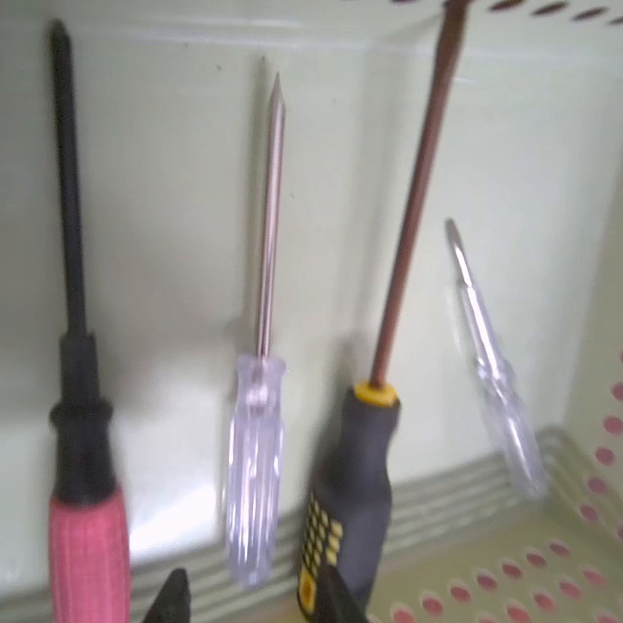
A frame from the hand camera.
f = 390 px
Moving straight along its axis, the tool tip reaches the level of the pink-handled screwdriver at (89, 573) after 1.1 centimeters.
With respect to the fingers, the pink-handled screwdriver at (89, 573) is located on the left.
